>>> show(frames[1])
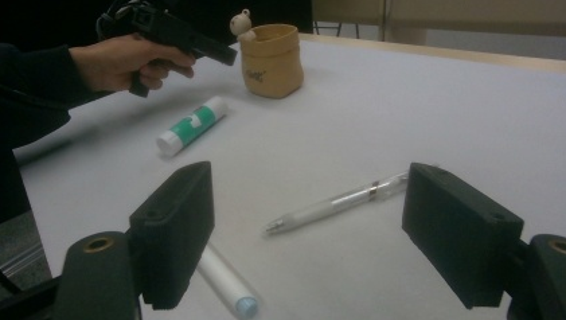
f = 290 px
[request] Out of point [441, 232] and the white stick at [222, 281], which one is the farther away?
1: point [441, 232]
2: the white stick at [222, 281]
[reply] 2
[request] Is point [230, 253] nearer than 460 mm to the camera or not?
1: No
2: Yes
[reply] 2
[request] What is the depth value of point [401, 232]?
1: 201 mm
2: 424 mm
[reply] 1
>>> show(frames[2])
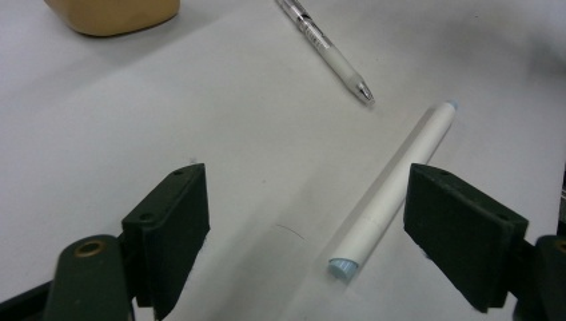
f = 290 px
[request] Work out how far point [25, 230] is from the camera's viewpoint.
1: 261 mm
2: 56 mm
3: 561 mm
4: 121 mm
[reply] 4
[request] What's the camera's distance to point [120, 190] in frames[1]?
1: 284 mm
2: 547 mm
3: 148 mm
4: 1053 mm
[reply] 1
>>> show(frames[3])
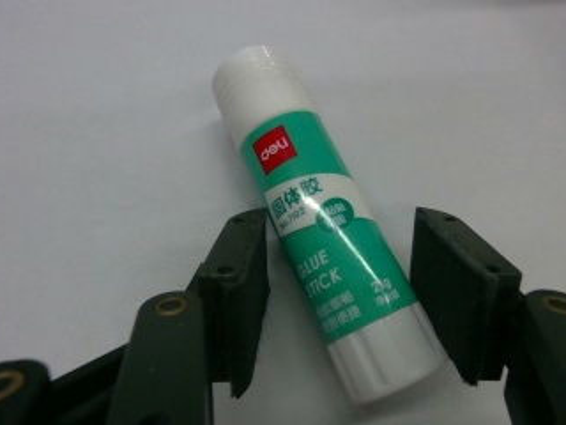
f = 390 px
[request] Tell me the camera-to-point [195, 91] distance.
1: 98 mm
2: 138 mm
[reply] 2
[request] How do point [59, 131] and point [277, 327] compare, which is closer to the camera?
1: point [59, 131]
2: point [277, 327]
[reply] 2
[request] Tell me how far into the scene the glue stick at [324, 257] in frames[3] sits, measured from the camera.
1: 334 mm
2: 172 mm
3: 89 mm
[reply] 3
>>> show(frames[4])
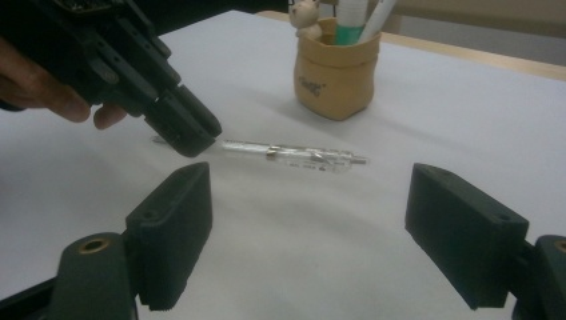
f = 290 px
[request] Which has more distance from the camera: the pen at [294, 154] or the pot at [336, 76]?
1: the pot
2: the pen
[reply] 1
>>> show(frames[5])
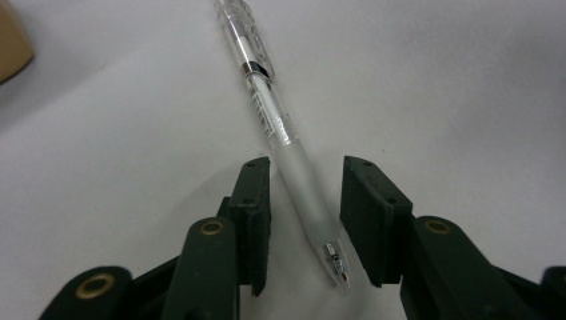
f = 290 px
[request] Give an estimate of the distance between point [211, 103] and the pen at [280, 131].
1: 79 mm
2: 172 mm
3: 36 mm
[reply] 3
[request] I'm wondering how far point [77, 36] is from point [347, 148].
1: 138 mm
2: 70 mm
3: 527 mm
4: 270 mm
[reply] 1
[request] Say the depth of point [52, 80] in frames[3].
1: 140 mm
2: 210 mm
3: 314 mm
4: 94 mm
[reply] 1
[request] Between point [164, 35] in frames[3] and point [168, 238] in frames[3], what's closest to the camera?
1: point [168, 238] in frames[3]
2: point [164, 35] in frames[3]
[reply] 1
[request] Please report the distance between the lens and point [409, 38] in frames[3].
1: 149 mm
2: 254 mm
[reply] 1
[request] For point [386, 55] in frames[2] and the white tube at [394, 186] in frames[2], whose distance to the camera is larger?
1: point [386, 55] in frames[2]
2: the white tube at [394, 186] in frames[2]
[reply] 1
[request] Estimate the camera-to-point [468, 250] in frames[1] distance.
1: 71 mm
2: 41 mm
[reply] 1
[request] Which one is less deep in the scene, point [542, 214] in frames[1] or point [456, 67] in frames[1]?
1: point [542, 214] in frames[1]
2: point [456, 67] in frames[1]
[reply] 1
